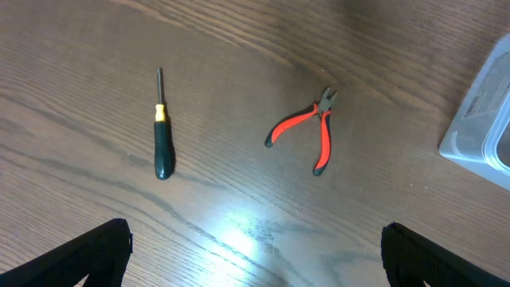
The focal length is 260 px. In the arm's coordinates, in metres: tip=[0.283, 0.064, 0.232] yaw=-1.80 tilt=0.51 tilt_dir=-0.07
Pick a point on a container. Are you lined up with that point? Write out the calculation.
Container: pixel (475, 144)
Where the gripper would land: (272, 178)
Error right in the image ≈ 0.198 m
Error up in the image ≈ 0.042 m
Image right, in the arm's axes = (cos(yaw), sin(yaw)) = (cos(-1.80), sin(-1.80)) = (-0.227, -0.974)
Image up, in the arm's axes = (-sin(yaw), cos(yaw)) = (0.974, -0.227)
Move = error right × image right + error up × image up = 0.198 × (-0.227, -0.974) + 0.042 × (0.974, -0.227) = (-0.004, -0.202) m
New position = tip + move = (0.283, 0.064) + (-0.004, -0.202) = (0.279, -0.138) m
Distance to move = √((-0.004)² + (-0.202)²) = 0.202 m
Lined up (within 0.02 m)? 0.202 ≥ 0.02, so no
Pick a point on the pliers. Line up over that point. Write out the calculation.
Pliers: pixel (319, 108)
Where the gripper would land: (272, 178)
Error right in the image ≈ 0.059 m
Error up in the image ≈ 0.090 m
Image right, in the arm's axes = (cos(yaw), sin(yaw)) = (cos(-1.80), sin(-1.80)) = (-0.227, -0.974)
Image up, in the arm's axes = (-sin(yaw), cos(yaw)) = (0.974, -0.227)
Move = error right × image right + error up × image up = 0.059 × (-0.227, -0.974) + 0.090 × (0.974, -0.227) = (0.074, -0.078) m
New position = tip + move = (0.283, 0.064) + (0.074, -0.078) = (0.357, -0.014) m
Distance to move = √(0.074² + (-0.078)²) = 0.108 m
Lined up before the move (within 0.02 m)? 0.108 ≥ 0.02, so no
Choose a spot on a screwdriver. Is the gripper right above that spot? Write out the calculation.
Screwdriver: pixel (163, 160)
Where the gripper would land: (272, 178)
Error right in the image ≈ -0.141 m
Error up in the image ≈ 0.022 m
Image right, in the arm's axes = (cos(yaw), sin(yaw)) = (cos(-1.80), sin(-1.80)) = (-0.227, -0.974)
Image up, in the arm's axes = (-sin(yaw), cos(yaw)) = (0.974, -0.227)
Move = error right × image right + error up × image up = -0.141 × (-0.227, -0.974) + 0.022 × (0.974, -0.227) = (0.053, 0.132) m
New position = tip + move = (0.283, 0.064) + (0.053, 0.132) = (0.336, 0.196) m
Distance to move = √(0.053² + 0.132²) = 0.142 m
Lined up (within 0.02 m)? 0.142 ≥ 0.02, so no
